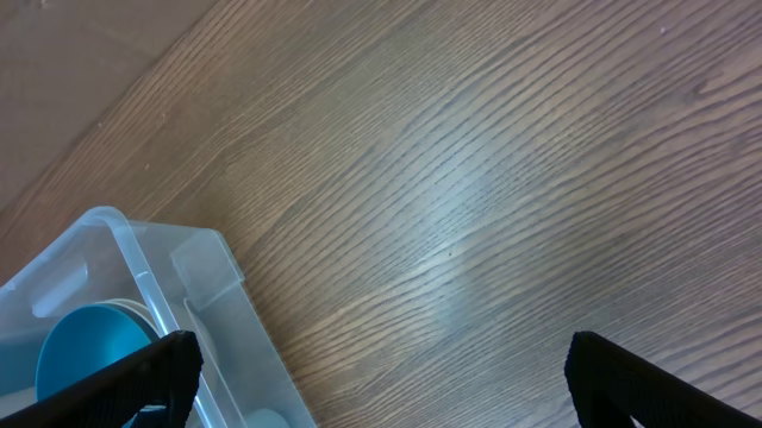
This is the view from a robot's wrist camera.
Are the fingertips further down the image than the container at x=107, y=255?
Yes.

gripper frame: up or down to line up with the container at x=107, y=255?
Down.

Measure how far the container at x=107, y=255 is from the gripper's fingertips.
14.7 inches.

